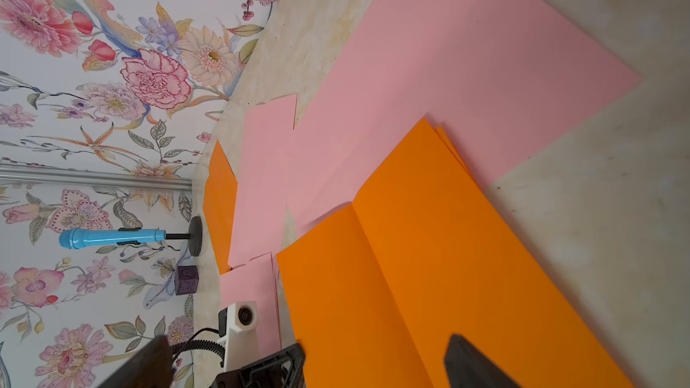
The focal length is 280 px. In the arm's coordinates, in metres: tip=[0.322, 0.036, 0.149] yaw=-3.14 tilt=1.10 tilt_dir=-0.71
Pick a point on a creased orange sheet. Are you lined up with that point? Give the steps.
Creased orange sheet: at (464, 282)
Where the gripper would land if lowered vertically: (491, 309)
Offset right in the image ≈ -0.015 m
Offset up in the image ≈ 0.013 m
Image right, in the arm's axes = (cos(yaw), sin(yaw)) = (cos(-3.14), sin(-3.14)) = (-1.000, -0.002)
Image up, in the arm's axes = (-sin(yaw), cos(yaw)) = (0.002, -1.000)
Move = offset right × image right + offset up × image up = -0.015 × (-1.000, -0.002) + 0.013 × (0.002, -1.000) = (0.015, -0.013) m
New position = tip + move = (0.322, 0.036) + (0.015, -0.013) = (0.337, 0.023) m
Distance to move = √(0.015² + (-0.013)²) = 0.01985 m
Lined up (within 0.02 m)? 0.01985 < 0.02, so yes
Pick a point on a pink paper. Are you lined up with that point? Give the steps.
Pink paper: at (256, 236)
Where the gripper would land if lowered vertically: (491, 309)
Offset right in the image ≈ -0.363 m
Offset up in the image ≈ 0.049 m
Image right, in the arm's axes = (cos(yaw), sin(yaw)) = (cos(-3.14), sin(-3.14)) = (-1.000, -0.002)
Image up, in the arm's axes = (-sin(yaw), cos(yaw)) = (0.002, -1.000)
Move = offset right × image right + offset up × image up = -0.363 × (-1.000, -0.002) + 0.049 × (0.002, -1.000) = (0.363, -0.048) m
New position = tip + move = (0.322, 0.036) + (0.363, -0.048) = (0.685, -0.012) m
Distance to move = √(0.363² + (-0.048)²) = 0.366 m
Lined up (within 0.02 m)? 0.366 ≥ 0.02, so no
